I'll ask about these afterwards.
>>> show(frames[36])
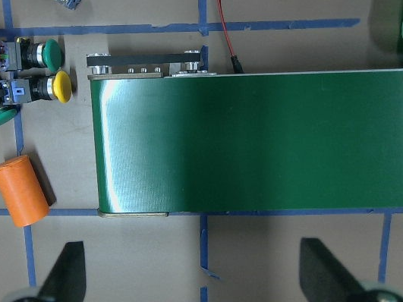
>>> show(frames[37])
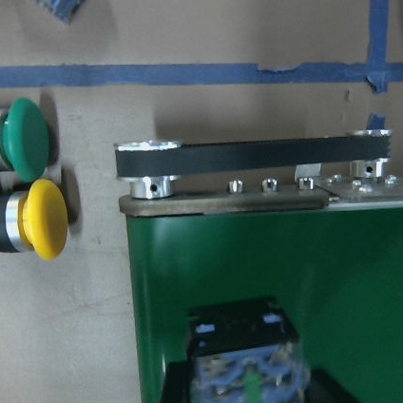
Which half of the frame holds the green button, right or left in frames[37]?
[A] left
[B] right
A

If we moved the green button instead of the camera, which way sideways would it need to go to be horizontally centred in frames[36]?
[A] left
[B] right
B

